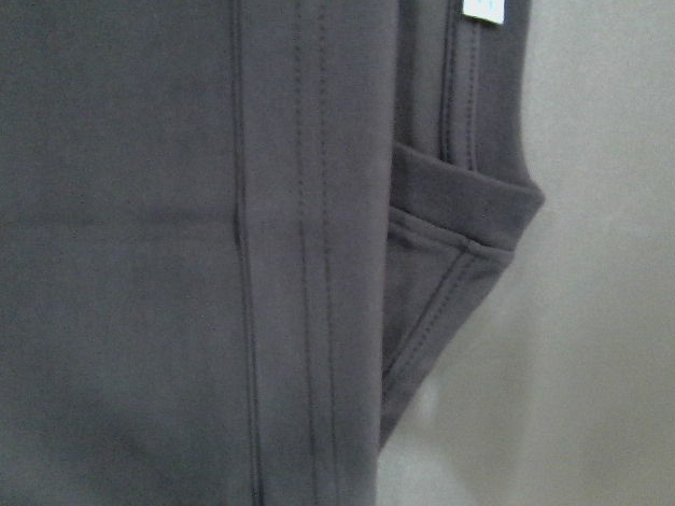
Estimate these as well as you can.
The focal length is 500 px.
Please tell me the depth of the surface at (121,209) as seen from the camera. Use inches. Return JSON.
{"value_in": 5.1}
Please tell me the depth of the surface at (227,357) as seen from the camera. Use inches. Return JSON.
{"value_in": 5.4}
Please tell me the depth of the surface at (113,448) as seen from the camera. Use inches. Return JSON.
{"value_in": 5.3}
